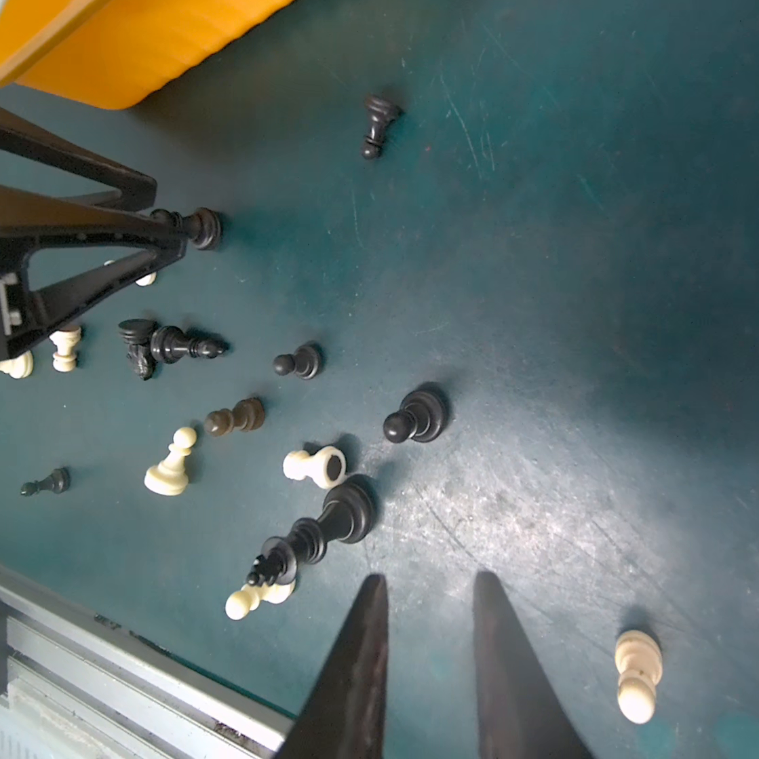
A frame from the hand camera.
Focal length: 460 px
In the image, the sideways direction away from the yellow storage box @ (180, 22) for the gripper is right.
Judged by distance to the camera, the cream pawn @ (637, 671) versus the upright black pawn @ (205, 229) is closer.
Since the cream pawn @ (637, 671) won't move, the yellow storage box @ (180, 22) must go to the right in the image to meet it.
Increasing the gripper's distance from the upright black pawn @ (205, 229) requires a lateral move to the right.
